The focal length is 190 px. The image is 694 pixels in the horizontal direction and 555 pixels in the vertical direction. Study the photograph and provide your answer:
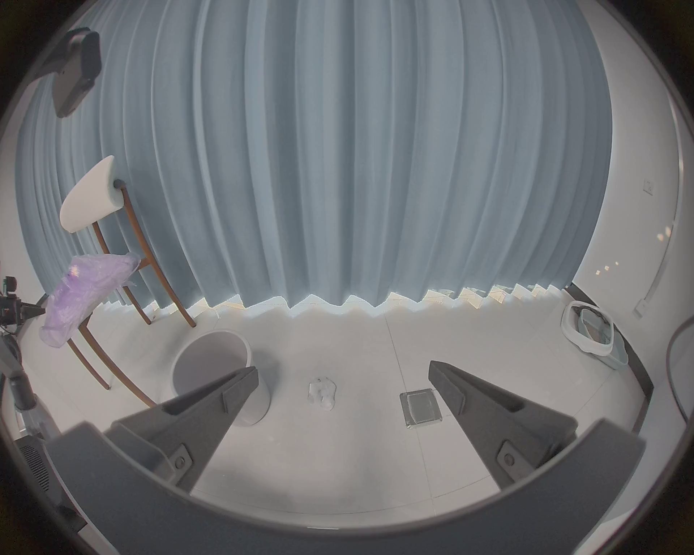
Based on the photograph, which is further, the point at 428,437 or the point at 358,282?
the point at 358,282

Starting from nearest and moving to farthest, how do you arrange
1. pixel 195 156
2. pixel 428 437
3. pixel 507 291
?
1. pixel 428 437
2. pixel 195 156
3. pixel 507 291

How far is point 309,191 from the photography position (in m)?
0.624

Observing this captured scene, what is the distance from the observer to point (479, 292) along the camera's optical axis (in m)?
0.849

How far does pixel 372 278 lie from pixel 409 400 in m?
0.484

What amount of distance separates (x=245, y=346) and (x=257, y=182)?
541 mm

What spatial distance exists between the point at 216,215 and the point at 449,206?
85.7 cm

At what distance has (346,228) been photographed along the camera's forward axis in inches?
26.58

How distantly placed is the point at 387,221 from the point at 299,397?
65.4cm

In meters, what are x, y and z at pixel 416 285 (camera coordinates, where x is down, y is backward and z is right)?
(0.034, -0.827, 0.319)

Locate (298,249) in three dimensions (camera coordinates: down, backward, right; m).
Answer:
(-0.117, -0.743, -0.194)

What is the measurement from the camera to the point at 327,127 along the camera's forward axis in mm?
459

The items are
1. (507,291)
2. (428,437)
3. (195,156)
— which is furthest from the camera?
(507,291)

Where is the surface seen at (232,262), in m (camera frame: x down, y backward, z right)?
(-0.066, -0.687, -0.459)

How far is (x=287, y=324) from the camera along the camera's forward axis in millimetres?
798

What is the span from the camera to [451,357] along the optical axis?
0.644 meters

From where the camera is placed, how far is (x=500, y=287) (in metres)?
0.842

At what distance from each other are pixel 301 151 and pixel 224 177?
0.926 ft

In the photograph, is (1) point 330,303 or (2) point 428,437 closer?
(2) point 428,437

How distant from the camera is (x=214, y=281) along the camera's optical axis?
777 millimetres

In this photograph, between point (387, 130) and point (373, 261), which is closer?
point (387, 130)

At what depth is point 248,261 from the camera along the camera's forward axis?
0.732 metres

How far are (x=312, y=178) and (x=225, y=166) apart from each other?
0.308 m
